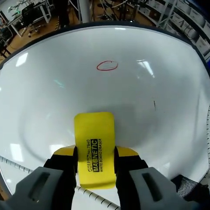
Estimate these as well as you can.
What depth does the camera see the flat yellow magnetic eraser @ (94, 146) at, in inches?

approx. 3.7 inches

The flat yellow magnetic eraser @ (94, 146) to the point at (136, 155), how far, in inches?

approx. 1.8 inches

The point at (136, 155) or the point at (37, 43): which one is farther away from the camera?

the point at (37, 43)

Say the depth of the point at (87, 78). Measure in inches.

approx. 5.9 inches

